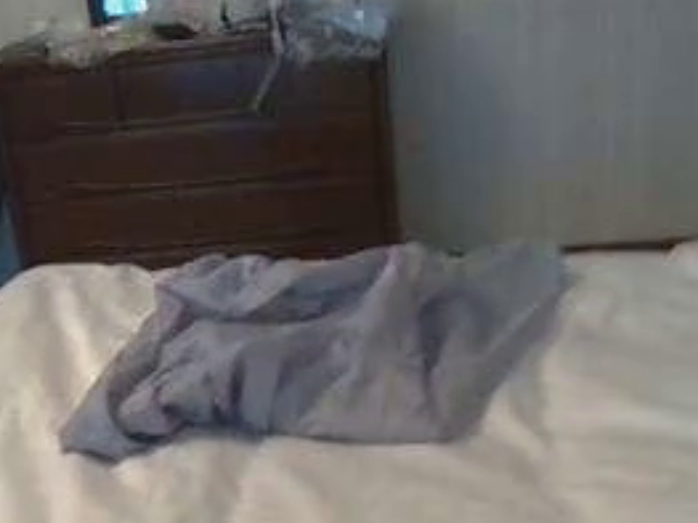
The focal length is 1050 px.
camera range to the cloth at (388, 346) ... 106.6 centimeters
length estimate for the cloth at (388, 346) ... 48.4 centimeters
